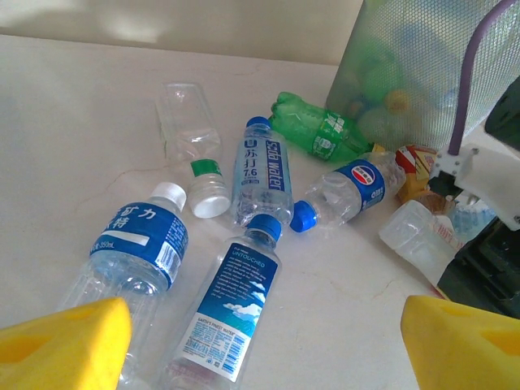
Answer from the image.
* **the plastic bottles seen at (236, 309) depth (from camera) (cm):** 21.4
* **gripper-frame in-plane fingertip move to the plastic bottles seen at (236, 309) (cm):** left 1.9; down 9.0
